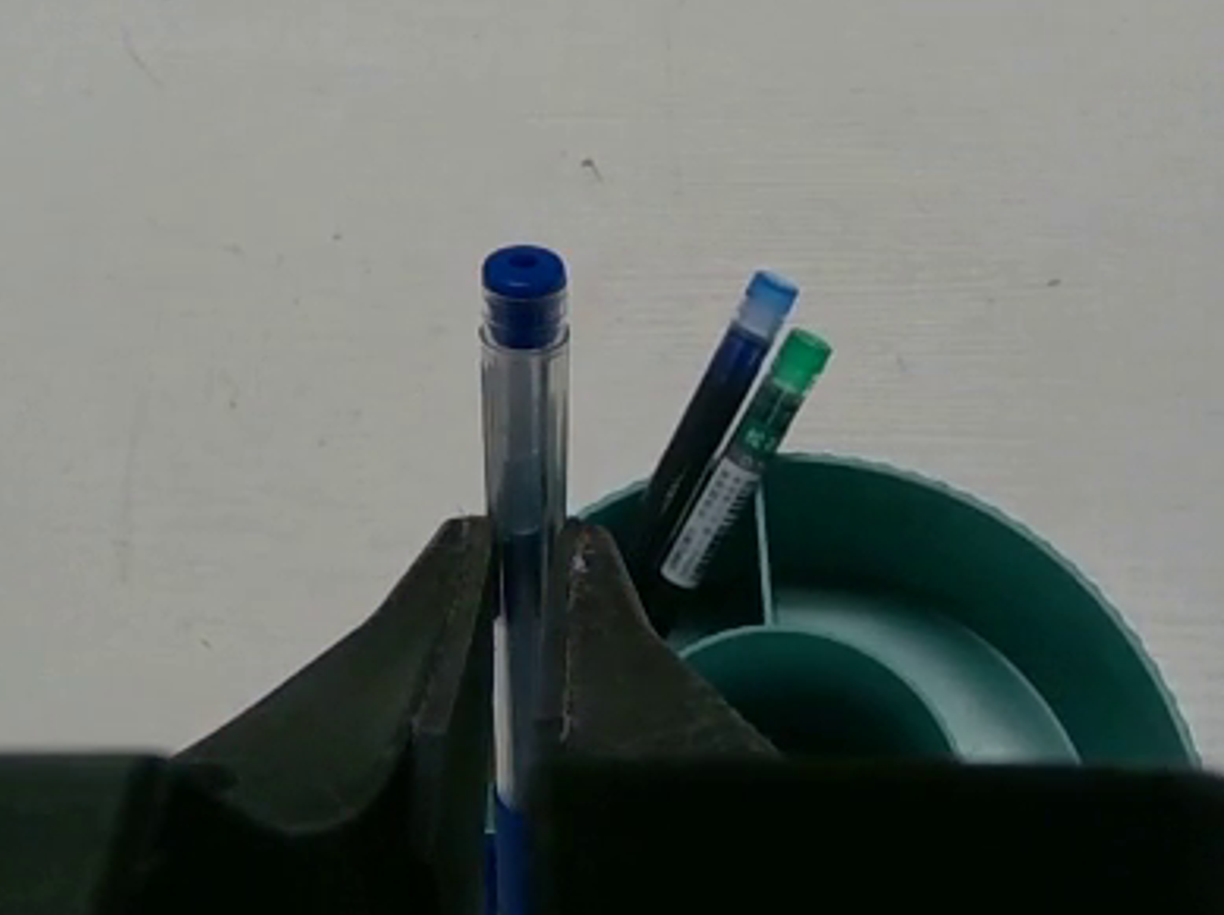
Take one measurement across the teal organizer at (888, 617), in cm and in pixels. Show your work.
True size ≈ 8.5 cm
Opposite edges: (694, 603), (1116, 614)
Size in the image = √((1116 - 694)² + (614 - 603)²) = 422 px
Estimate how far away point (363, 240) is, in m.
0.419
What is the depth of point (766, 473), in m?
0.266
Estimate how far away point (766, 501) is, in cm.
28.0
